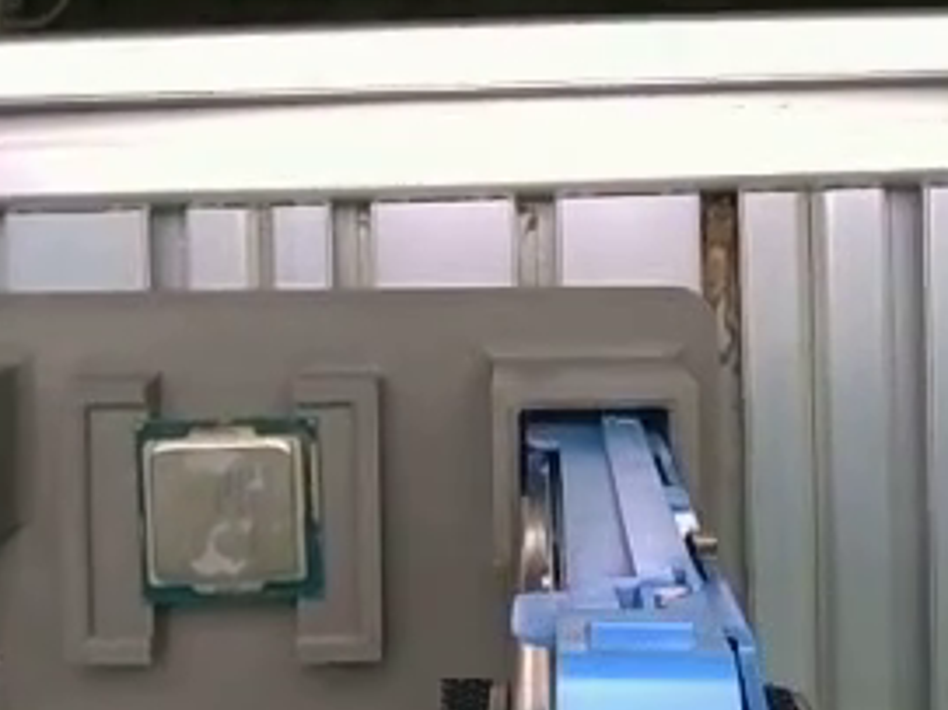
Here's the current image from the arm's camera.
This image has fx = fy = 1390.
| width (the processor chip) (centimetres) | 3.4 |
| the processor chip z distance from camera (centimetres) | 28.0 |
